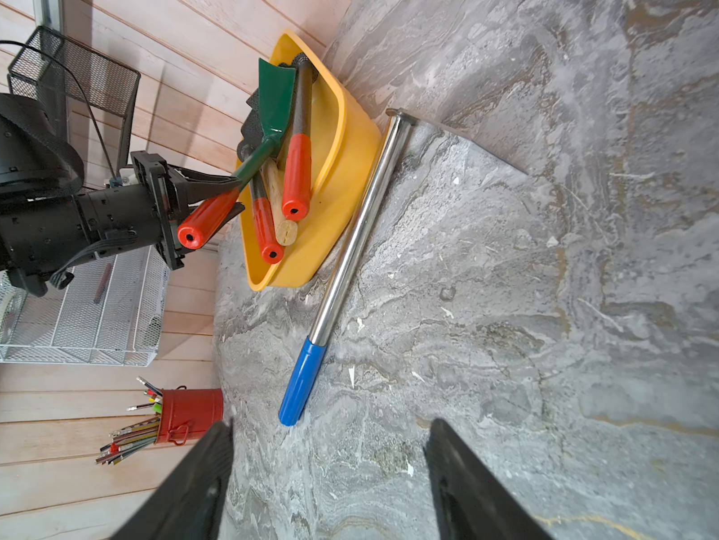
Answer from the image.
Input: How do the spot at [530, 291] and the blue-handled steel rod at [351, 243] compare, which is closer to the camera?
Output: The spot at [530, 291].
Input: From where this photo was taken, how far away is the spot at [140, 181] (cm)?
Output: 26.7 cm.
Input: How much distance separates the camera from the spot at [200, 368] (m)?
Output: 0.775 m.
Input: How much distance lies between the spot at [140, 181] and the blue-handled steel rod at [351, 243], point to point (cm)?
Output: 21.3 cm.
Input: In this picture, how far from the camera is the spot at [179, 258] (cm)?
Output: 29.6 cm.
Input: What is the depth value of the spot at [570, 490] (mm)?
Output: 173 mm.
